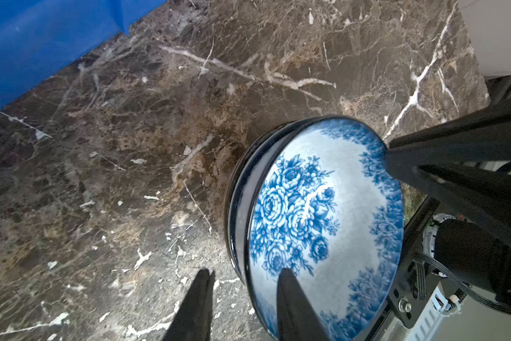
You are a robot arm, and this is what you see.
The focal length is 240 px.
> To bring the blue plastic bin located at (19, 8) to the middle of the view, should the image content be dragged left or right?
right
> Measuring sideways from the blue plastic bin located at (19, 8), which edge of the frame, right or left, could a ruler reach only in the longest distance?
right
